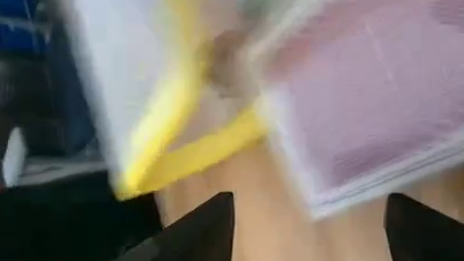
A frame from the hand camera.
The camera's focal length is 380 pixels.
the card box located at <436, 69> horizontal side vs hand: Right
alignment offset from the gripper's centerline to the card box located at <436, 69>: Right by 0.035 m and up by 0.037 m
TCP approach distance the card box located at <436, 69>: 0.010 m
